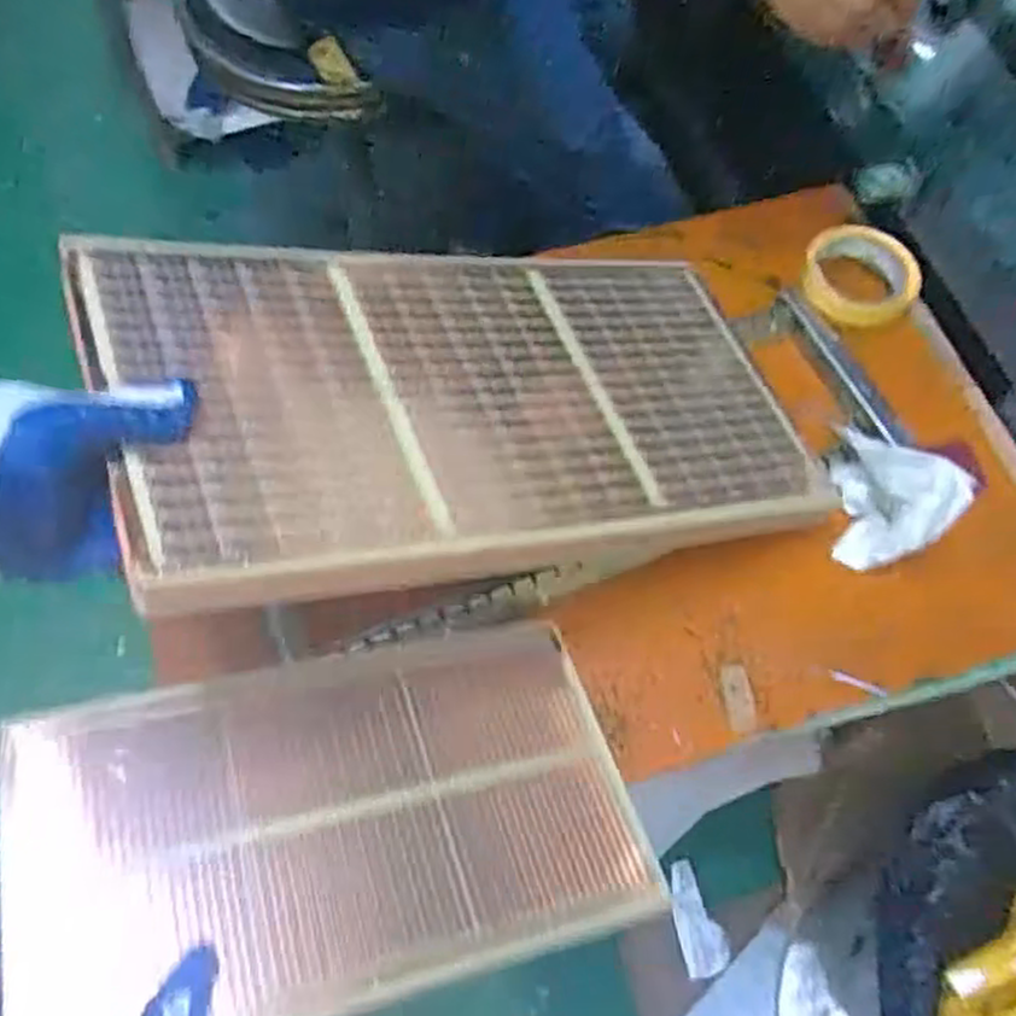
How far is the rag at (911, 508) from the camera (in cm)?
68.5
